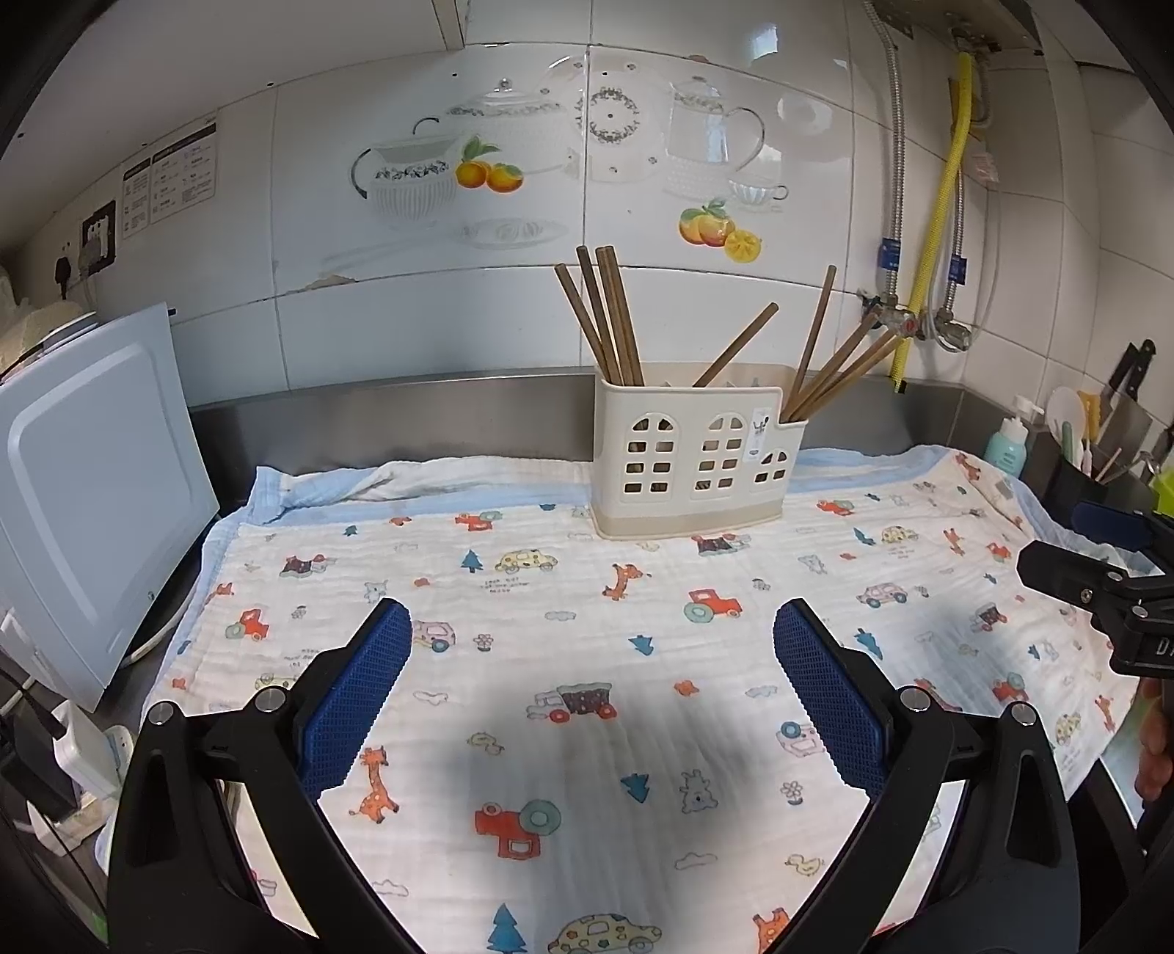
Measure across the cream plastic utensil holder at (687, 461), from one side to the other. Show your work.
True size ≈ 15.6 cm
Edges: (698, 363), (698, 533)
Size in the image = 533 - 363 = 170 px
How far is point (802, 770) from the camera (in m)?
0.203
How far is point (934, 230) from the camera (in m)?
0.395
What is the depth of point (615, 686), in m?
0.265
